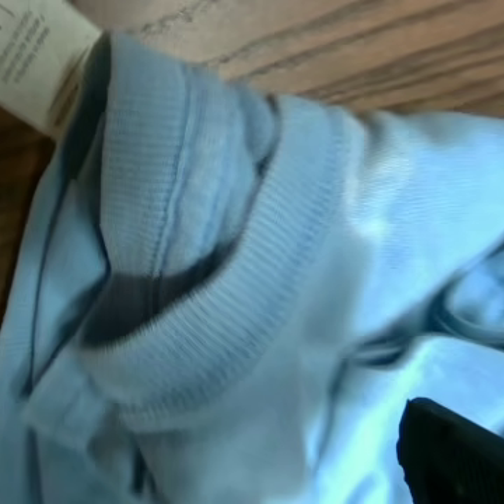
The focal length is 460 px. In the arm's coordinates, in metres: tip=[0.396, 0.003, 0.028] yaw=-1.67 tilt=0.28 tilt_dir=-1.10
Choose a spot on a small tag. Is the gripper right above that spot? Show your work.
Small tag: pixel (24, 39)
Going straight down, the gripper lands at: (182, 413)
Error right in the image ≈ -0.028 m
Error up in the image ≈ 0.076 m
Image right, in the arm's axes = (cos(yaw), sin(yaw)) = (cos(-1.67), sin(-1.67)) = (-0.099, -0.995)
Image up, in the arm's axes = (-sin(yaw), cos(yaw)) = (0.995, -0.099)
Move = error right · image right + error up · image up = -0.028 · (-0.099, -0.995) + 0.076 · (0.995, -0.099) = (0.078, 0.020) m
New position = tip + move = (0.396, 0.003) + (0.078, 0.020) = (0.474, 0.023) m
Distance to move = √(0.078² + 0.020²) = 0.081 m
Lined up (within 0.02 m)? 0.081 ≥ 0.02, so no
